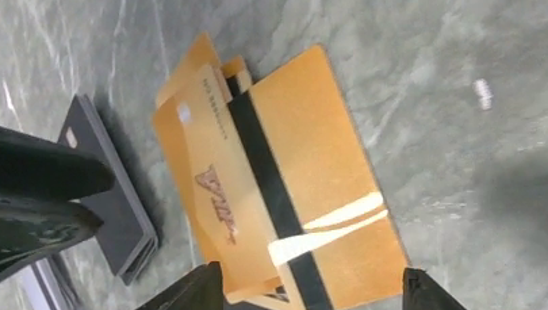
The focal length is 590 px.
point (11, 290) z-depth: 530 mm
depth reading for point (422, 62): 166 mm
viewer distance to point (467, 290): 166 mm
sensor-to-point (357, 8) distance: 181 mm
